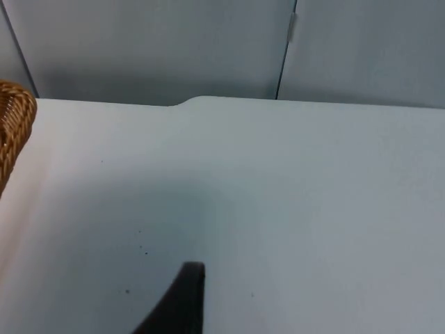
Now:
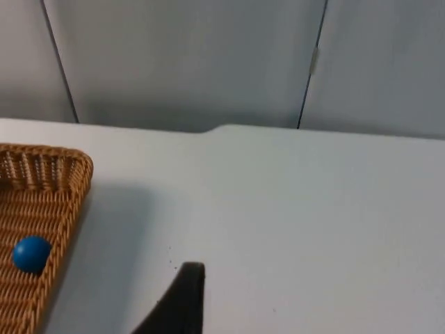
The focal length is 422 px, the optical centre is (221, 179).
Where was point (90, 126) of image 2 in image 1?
[50, 103]
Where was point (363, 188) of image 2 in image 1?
[344, 163]
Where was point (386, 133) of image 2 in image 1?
[368, 102]
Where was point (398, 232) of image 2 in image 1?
[380, 209]
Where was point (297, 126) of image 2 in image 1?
[276, 97]
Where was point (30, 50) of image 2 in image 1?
out of view
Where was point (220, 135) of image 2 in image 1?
[193, 109]
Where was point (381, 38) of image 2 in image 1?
[363, 0]
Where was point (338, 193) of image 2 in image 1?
[319, 170]
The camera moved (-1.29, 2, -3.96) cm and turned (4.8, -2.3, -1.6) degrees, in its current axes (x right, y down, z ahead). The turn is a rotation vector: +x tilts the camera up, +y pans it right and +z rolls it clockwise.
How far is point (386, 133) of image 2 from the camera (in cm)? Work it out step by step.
Same point in image 1: (368, 102)
Lens distortion: small
Without the rotation = (368, 102) rotated by (-4.8, 2.3, 1.6) degrees = (387, 142)
Disparity in y = 142 - 133 = 9 px, too small to triangulate
Estimated depth ~ 74.7 cm
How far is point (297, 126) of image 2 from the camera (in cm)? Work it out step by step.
Same point in image 1: (276, 97)
Lens distortion: small
Without the rotation = (276, 97) rotated by (-4.8, 2.3, 1.6) degrees = (294, 135)
Disparity in y = 135 - 126 = 9 px, too small to triangulate
Estimated depth ~ 75.1 cm
